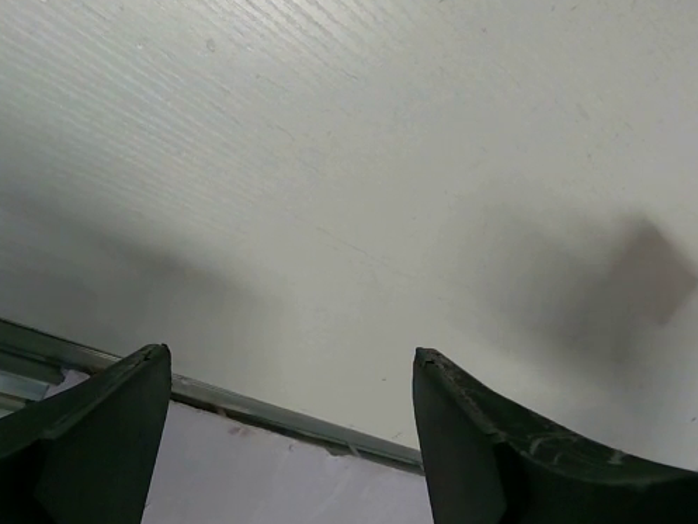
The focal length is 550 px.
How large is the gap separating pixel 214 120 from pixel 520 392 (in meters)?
0.265

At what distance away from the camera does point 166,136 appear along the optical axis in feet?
0.685

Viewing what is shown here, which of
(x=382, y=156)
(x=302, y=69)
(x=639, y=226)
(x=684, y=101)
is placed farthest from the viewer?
(x=639, y=226)

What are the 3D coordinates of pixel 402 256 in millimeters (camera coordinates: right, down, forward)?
(26, -2, 280)

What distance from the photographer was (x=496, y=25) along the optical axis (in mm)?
250

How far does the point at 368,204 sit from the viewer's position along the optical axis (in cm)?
25.9

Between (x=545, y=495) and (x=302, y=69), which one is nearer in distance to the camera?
(x=545, y=495)

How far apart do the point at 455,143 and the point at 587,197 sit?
0.323 ft

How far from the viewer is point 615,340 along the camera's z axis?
0.385m

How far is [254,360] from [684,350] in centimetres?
33.9

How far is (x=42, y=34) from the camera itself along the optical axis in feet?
0.588

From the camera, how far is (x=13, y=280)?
20.5 cm

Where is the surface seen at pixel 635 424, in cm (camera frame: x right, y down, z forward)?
(22.7, 13.0, 44.4)

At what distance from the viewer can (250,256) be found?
0.244m

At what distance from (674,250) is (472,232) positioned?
0.166 m

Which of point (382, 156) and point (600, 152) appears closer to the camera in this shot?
point (382, 156)

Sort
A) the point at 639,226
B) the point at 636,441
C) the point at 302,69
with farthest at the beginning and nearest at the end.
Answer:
the point at 636,441, the point at 639,226, the point at 302,69

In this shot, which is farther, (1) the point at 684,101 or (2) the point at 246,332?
(1) the point at 684,101

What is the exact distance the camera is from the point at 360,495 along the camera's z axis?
0.335 m

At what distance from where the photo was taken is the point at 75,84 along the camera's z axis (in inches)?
7.44

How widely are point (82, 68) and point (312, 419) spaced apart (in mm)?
204

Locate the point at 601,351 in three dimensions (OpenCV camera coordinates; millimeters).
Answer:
(172, 62, 384)

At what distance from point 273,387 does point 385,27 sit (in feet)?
0.573
